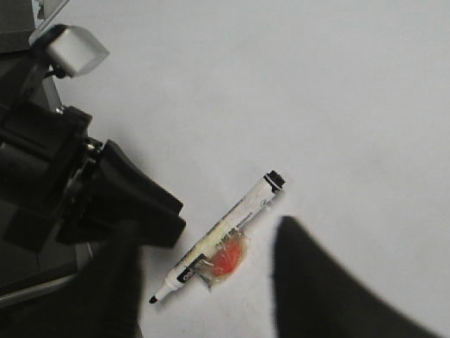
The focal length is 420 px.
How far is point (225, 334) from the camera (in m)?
0.295
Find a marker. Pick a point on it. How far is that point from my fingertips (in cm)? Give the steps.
Where the fingertips would meet: at (213, 248), depth ~ 11.7 cm
Marker: at (229, 229), depth ~ 30.6 cm
Ahead = object depth - fingertip depth = 30.6 - 11.7 = 18.9 cm
Right of the fingertips ~ 1.3 cm
Down from the fingertips ~ 3.7 cm
Total distance = sqrt(ahead**2 + right**2 + down**2) = sqrt(18.9**2 + 1.3**2 + 3.7**2) = 19.3 cm
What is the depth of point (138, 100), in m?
0.479
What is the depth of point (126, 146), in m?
0.454
